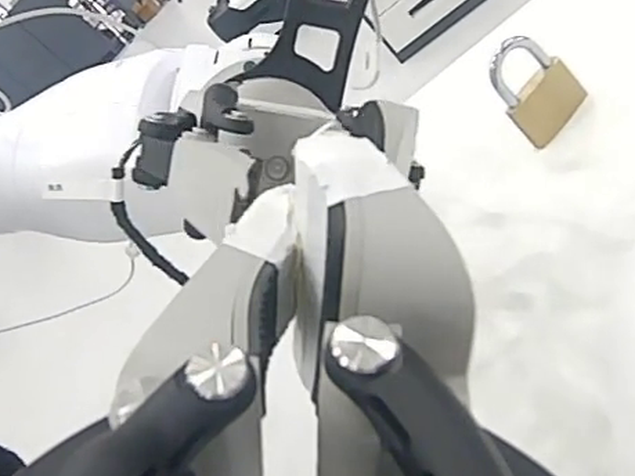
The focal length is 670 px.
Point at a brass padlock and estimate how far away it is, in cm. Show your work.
Pixel: (551, 92)
Opposite edges: (507, 108), (560, 62)
Size in pixels = √((560 − 507)² + (108 − 62)²) = 70 px
True size ≈ 4.1 cm
Depth = focal length × true size / size in pixels = 670 × 4.1 / 70 = 39.2 cm
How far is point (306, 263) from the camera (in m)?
0.110
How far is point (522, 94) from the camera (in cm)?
39.0
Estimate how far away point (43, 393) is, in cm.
279.5
